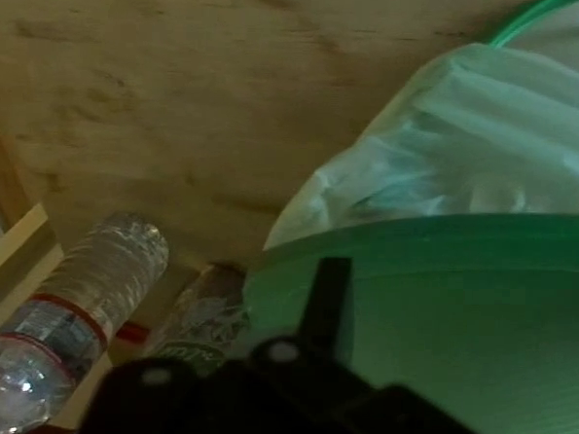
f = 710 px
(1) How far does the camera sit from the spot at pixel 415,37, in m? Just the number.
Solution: 0.403
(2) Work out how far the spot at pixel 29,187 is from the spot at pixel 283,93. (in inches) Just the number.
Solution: 10.2
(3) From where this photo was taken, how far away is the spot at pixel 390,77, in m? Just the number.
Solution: 0.425
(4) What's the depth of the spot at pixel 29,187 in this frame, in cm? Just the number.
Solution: 61.5
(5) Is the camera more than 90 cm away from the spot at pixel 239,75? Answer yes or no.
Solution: No.
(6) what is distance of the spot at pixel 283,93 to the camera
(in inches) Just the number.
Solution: 18.2
